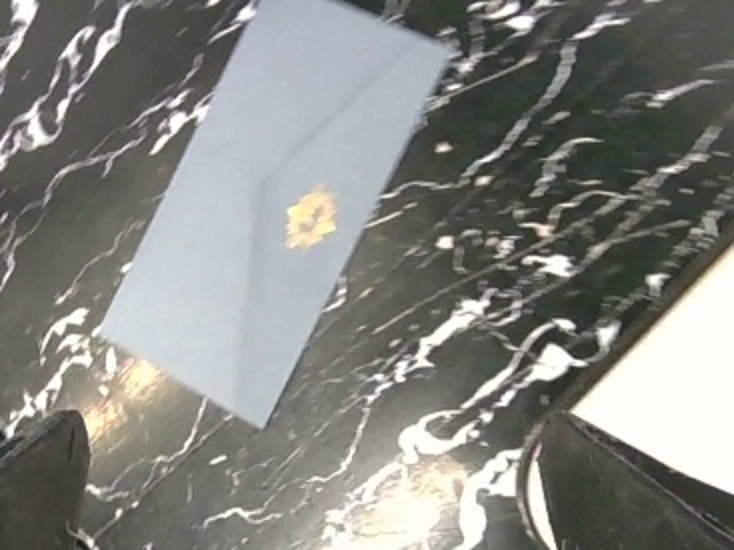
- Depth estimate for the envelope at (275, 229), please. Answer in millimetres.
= 417
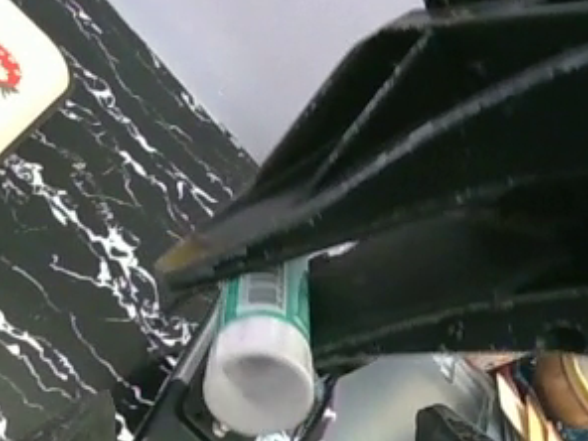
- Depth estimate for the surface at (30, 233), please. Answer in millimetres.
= 551
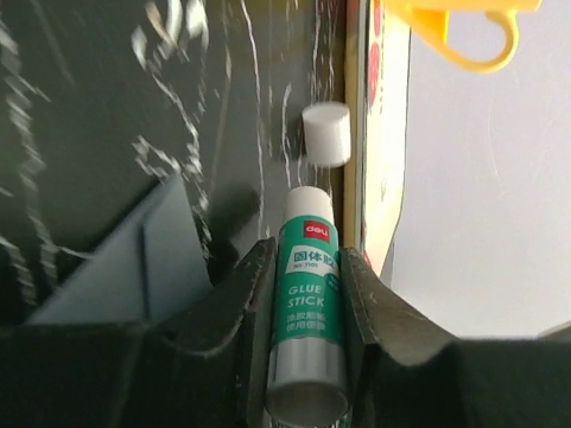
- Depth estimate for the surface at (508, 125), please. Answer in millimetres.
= 646
